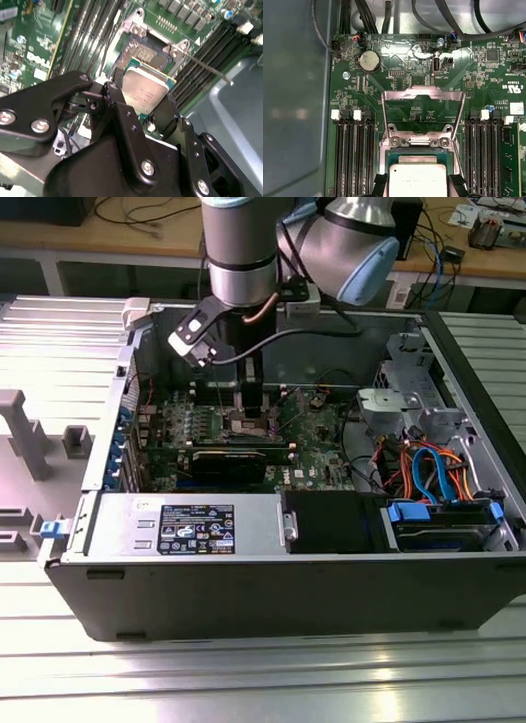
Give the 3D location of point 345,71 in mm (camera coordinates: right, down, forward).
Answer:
(-49, -27, 211)

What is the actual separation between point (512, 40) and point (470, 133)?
10.2cm

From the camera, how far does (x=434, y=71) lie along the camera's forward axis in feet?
0.64

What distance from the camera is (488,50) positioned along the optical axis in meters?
0.20

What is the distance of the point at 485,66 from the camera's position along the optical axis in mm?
200

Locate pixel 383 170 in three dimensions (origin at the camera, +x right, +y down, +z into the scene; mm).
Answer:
(-10, 68, 192)

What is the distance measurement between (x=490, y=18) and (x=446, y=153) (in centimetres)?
15.7

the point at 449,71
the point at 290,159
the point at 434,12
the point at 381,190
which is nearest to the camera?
the point at 381,190

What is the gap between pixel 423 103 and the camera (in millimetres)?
201

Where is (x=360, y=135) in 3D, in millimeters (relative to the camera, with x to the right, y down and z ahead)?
(-32, 36, 200)

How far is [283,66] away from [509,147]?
187 mm

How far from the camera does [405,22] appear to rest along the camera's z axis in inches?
8.90

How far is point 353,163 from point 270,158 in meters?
0.08

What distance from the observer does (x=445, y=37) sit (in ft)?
0.68

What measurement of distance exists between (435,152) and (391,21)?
0.493ft

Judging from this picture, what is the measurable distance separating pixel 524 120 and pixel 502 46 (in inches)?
2.99

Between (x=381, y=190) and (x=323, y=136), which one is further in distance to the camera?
(x=323, y=136)

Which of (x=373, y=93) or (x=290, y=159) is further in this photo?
(x=373, y=93)

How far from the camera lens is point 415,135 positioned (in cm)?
19.1

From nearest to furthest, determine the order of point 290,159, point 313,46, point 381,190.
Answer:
point 381,190 → point 290,159 → point 313,46

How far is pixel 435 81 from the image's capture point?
202mm

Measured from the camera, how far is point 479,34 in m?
0.20

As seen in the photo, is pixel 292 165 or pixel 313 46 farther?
pixel 313 46
